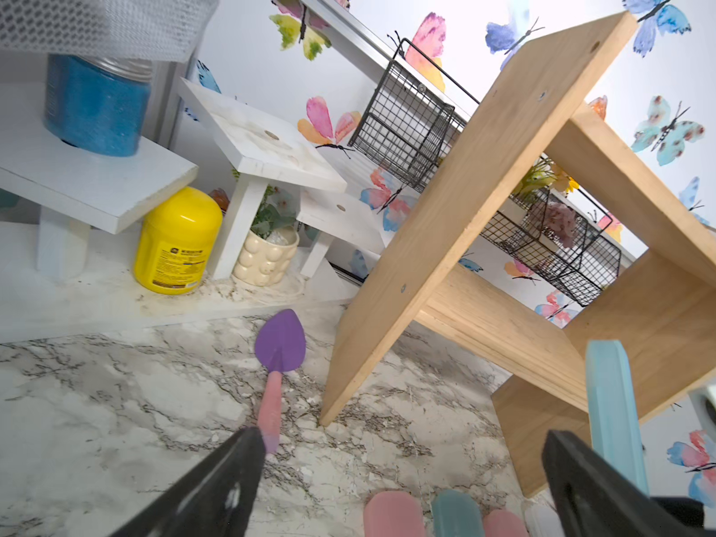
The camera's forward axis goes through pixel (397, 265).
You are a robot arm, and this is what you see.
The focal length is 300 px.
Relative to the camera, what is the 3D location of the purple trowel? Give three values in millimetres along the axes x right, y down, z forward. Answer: (-178, 96, 439)
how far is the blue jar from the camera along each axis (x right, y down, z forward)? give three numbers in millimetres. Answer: (-256, -145, 253)
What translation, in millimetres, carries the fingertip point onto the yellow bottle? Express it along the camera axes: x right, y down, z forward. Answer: (-247, -102, 241)
